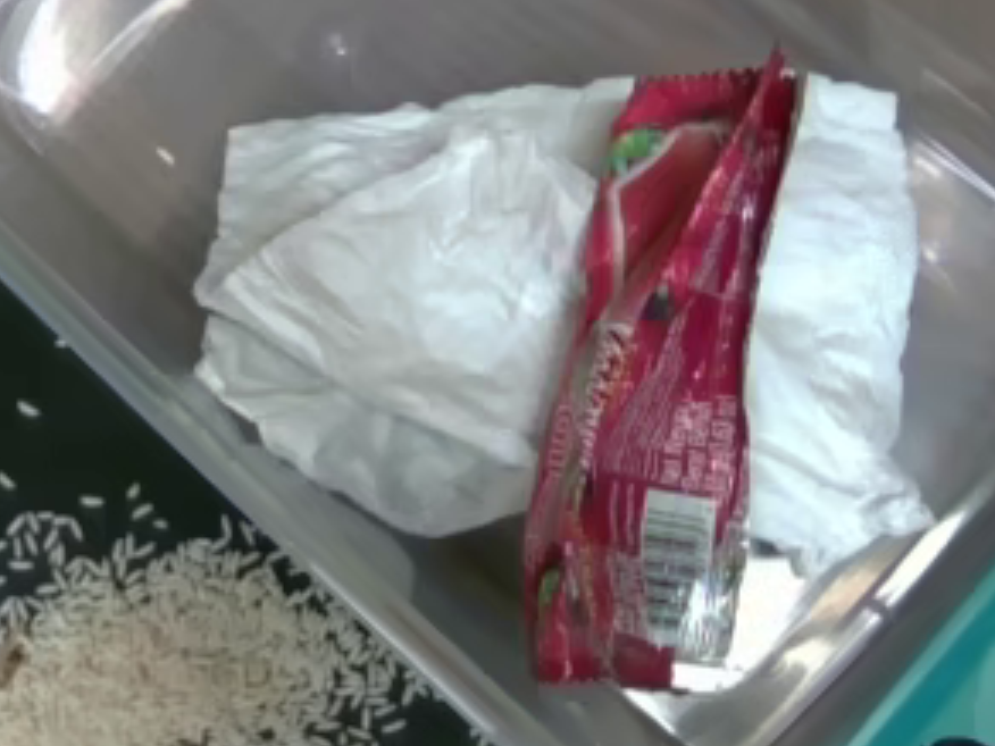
Depth estimate for the red wrapper at pixel (635,512), please.
Answer:
240 mm
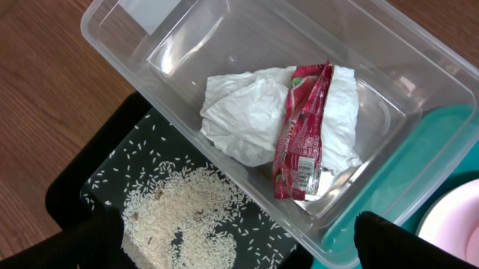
Depth estimate for the red wrapper at pixel (296,170), please.
Answer:
238 mm
